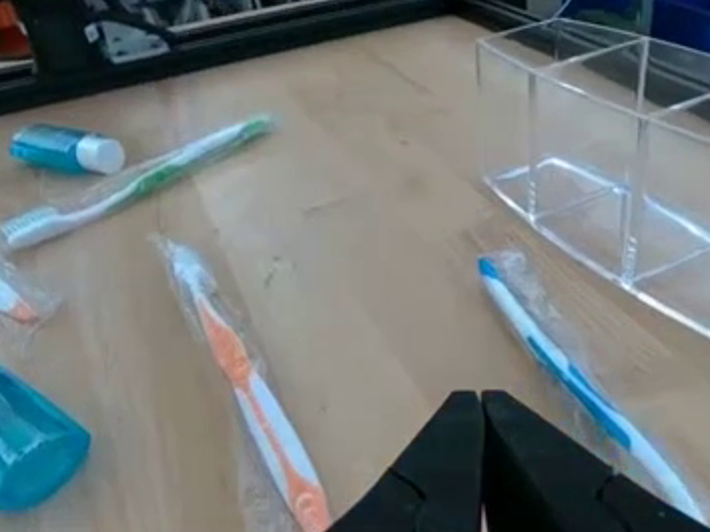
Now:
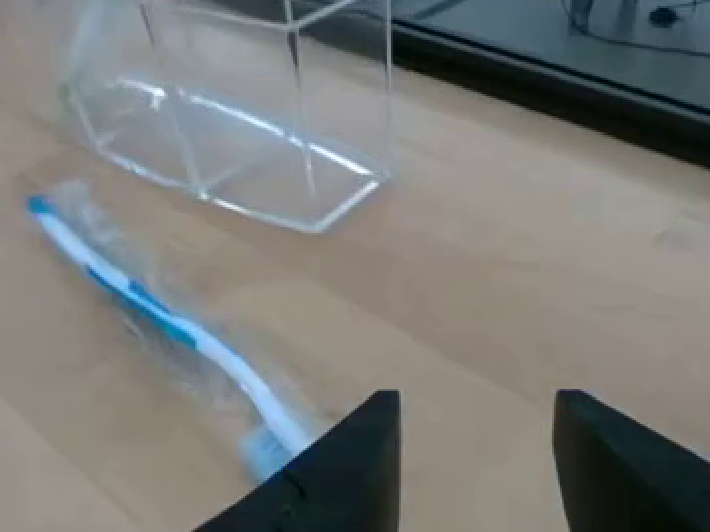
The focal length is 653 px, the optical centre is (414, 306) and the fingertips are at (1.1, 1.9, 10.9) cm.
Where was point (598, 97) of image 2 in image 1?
out of view
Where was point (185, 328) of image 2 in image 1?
[622, 426]
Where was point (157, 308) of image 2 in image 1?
[596, 397]
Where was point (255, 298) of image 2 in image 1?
[679, 408]
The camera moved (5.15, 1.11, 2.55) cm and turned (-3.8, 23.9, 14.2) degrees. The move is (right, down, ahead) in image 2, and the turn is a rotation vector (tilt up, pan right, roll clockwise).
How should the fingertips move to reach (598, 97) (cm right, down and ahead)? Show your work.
Match in image 1: out of view, so can't triangulate
Depth ≈ 30.1 cm
Right of the camera = (x - centre x) × depth / focal length = (598 - 414) × 30.1 / 653 = 8.5 cm
Down from the camera = (y - centre y) × depth / focal length = (97 - 306) × 30.1 / 653 = -9.6 cm
Offset = (right, down, depth) - fingertips = (8.5, -9.6, 30.1) - (1.1, 1.9, 10.9) = (7.4, -11.5, 19.2) cm
Is that point where the fingertips would close? no
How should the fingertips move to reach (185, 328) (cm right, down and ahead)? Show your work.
Match in image 1: (622, 426)
Lens distortion: small
With the camera's turn undone = (622, 426) rotated by (3.8, -23.9, -14.2) degrees = (361, 358)
Shift in x = 361 - 185 = 176 px
Pixels from centre = 361 - 414 = -53 px
Depth = (focal length × move right - pixels from centre × move ahead) / shift = (653 × 5.15 - (-53) × 2.55) / 176 = (3362.95 - (-135.15)) / 176 = 3498.1 / 176 = 19.9 cm
Right of the camera = (x - centre x) × depth / focal length = (185 - 414) × 19.9 / 653 = -7.0 cm
Down from the camera = (y - centre y) × depth / focal length = (328 - 306) × 19.9 / 653 = 0.7 cm
Offset = (right, down, depth) - fingertips = (-7.0, 0.7, 19.9) - (1.1, 1.9, 10.9) = (-8.1, -1.2, 9.0) cm
Is that point where the fingertips would close? no
